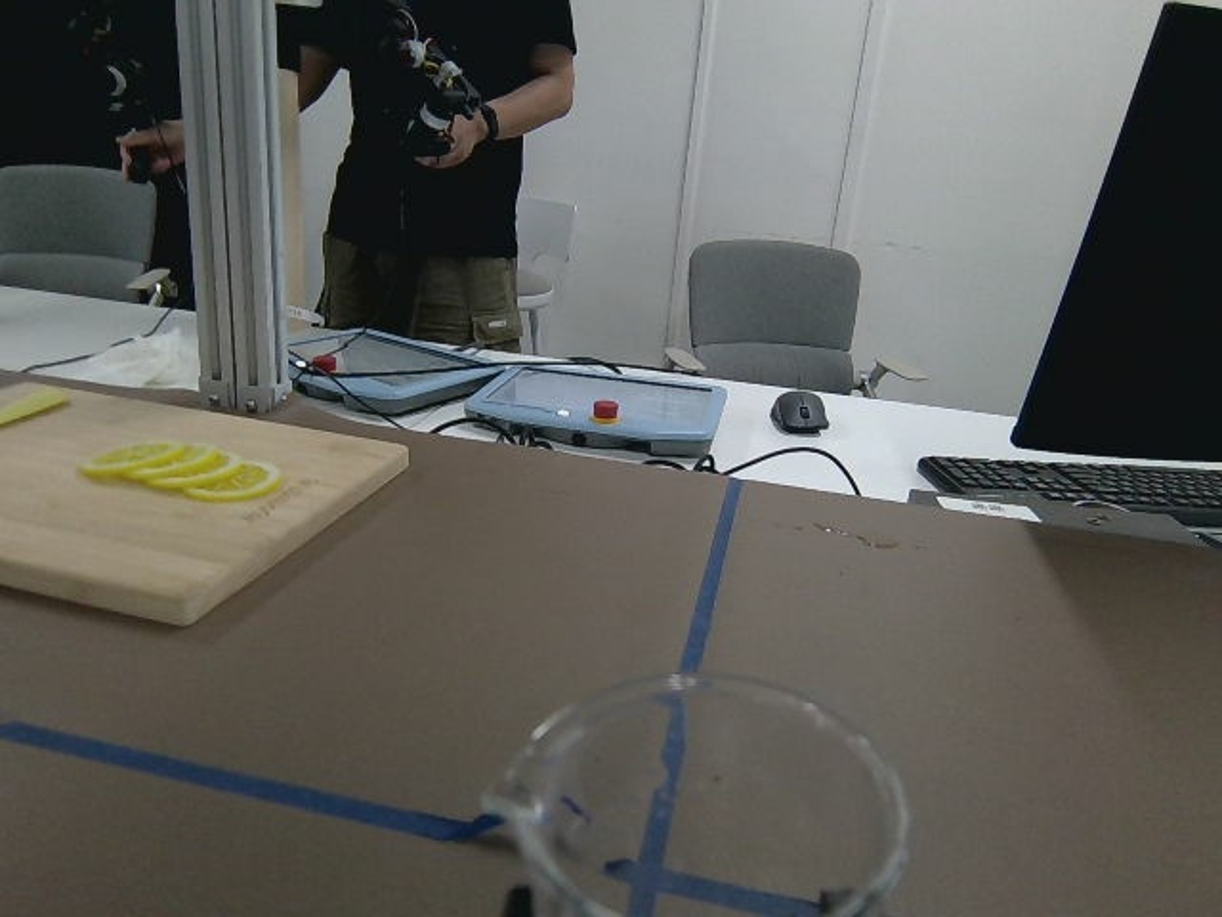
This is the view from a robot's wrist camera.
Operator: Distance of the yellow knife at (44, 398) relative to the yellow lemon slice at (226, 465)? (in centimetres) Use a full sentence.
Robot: Measured in 3D, the distance from the yellow lemon slice at (226, 465) to the yellow knife at (44, 398) is 20.1 centimetres.
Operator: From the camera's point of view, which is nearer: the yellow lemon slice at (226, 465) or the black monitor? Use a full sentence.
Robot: Of the yellow lemon slice at (226, 465) and the black monitor, nearest the camera position is the yellow lemon slice.
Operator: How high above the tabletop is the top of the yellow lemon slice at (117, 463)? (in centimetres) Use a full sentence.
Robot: Measured up from the tabletop, the highest point of the yellow lemon slice at (117, 463) is at 3.2 centimetres.
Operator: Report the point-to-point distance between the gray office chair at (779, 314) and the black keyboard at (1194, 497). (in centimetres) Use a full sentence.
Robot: A straight line from the gray office chair at (779, 314) to the black keyboard at (1194, 497) would be 128.6 centimetres long.
